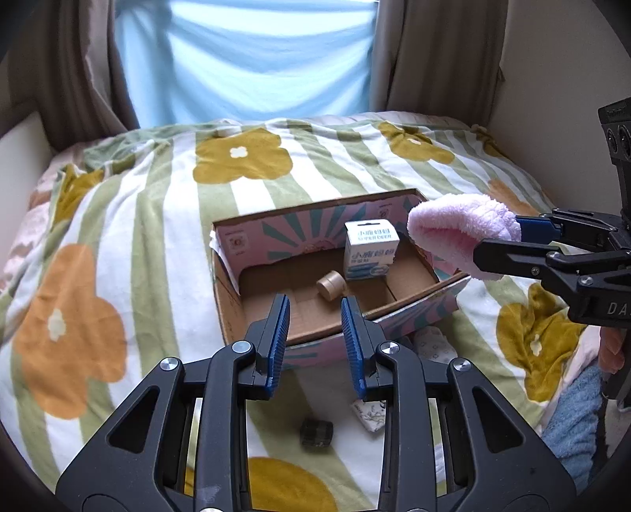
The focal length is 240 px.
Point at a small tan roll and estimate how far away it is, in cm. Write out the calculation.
Position in the image: (330, 284)
Opposite edges: (318, 292), (345, 280)
Size in the image = √((345 − 318)² + (292 − 280)²) = 30 px
Real size ≈ 4.1 cm
Depth = focal length × real size ÷ size in the image = 240 × 4.1 ÷ 30 = 32.8 cm
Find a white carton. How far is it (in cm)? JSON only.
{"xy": [370, 250], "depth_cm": 30.9}
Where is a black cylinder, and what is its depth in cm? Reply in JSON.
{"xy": [316, 433], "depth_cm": 20.2}
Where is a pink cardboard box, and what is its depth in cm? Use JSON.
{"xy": [414, 315], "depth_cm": 27.0}
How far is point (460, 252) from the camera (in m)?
0.130
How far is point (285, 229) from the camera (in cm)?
33.2
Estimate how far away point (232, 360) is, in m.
0.069
